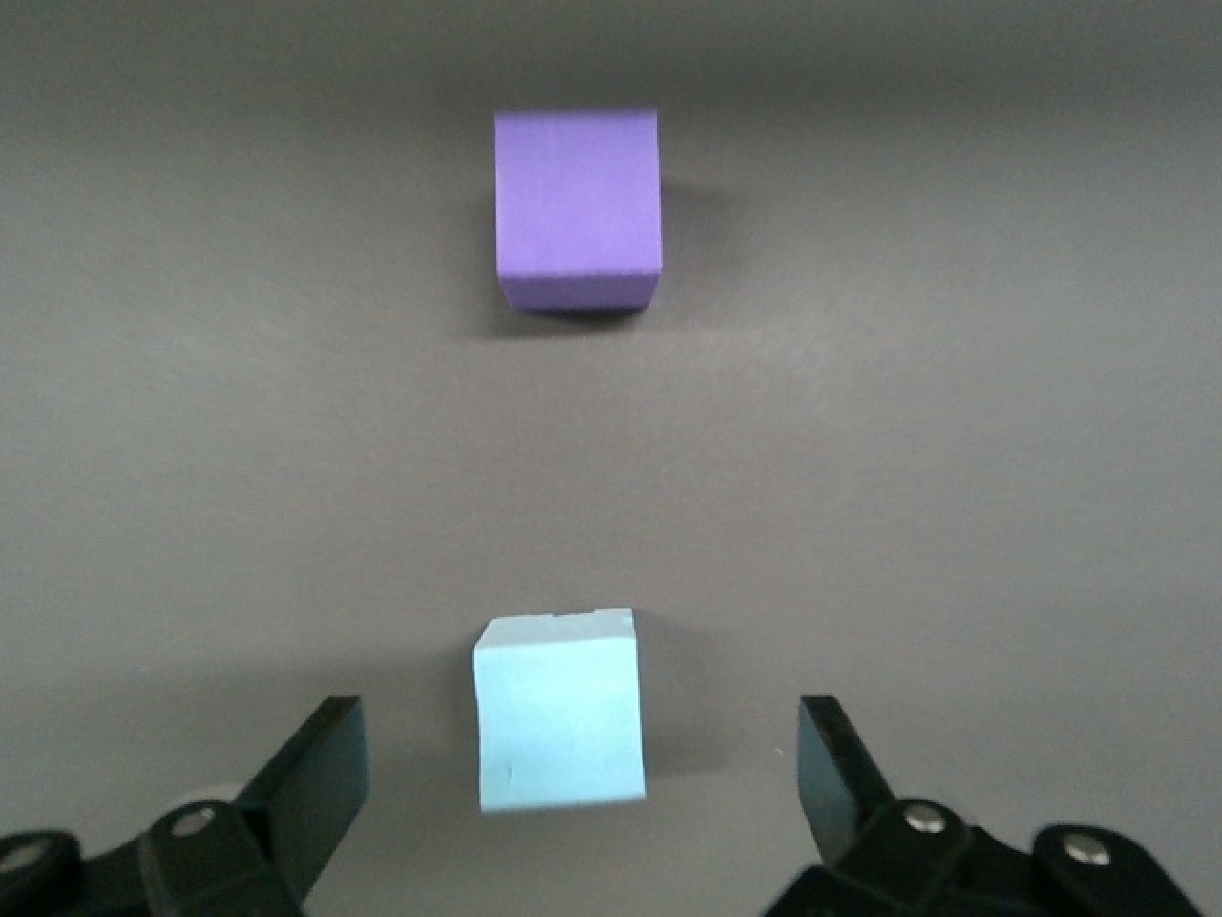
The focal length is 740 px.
Q1. Test: the purple block at (575, 205) width greater than 4 cm?
A1. Yes

Q2. i need the depth for the purple block at (575, 205)
A2. The purple block at (575, 205) sits about 28.5 cm away.

Q3. Estimate depth: the blue block at (556, 711).
A3. 27.4 cm or so.

